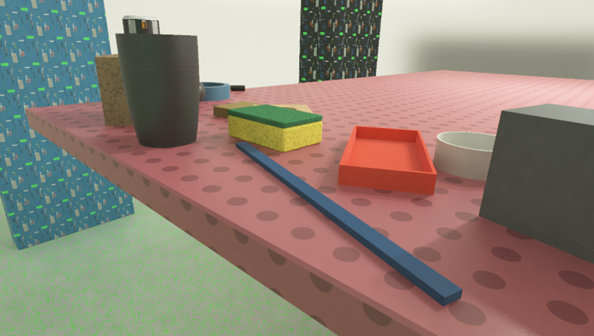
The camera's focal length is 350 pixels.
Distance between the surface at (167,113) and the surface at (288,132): 11.6 cm
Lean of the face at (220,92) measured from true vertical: 0 deg
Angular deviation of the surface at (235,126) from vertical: 0 deg
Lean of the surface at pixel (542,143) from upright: 0 deg
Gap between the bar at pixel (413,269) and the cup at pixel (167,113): 4.7 cm
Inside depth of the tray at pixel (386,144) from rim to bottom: 1.4 cm
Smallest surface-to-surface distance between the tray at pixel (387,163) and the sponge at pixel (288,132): 3.2 cm
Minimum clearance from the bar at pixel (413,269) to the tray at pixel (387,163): 2.6 cm
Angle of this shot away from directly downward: 70 deg
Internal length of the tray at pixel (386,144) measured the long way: 13.5 cm
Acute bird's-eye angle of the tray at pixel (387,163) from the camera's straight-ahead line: 13 deg
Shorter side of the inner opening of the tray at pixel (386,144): 6.4 cm
